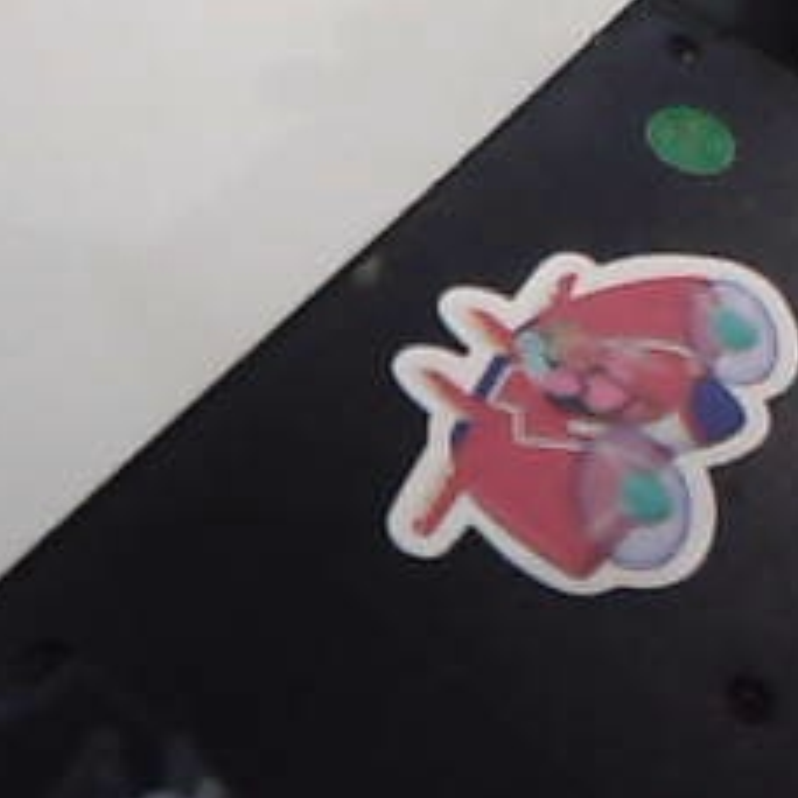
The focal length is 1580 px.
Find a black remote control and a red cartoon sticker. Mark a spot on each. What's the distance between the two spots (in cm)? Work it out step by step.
Black remote control: at (645, 589), depth: about 14.7 cm
Red cartoon sticker: at (589, 404), depth: about 15.9 cm
Gap in the image plane: about 1.6 cm
Depth gap = 15.9 - 14.7 = 1.2 cm
Straight-line distance = sqrt(gap in the image plane^2 + depth gap^2) = sqrt(1.6^2 + 1.2^2) = 2.0 cm
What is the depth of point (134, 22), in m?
0.212
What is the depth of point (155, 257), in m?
0.191
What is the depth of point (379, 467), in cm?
15.1
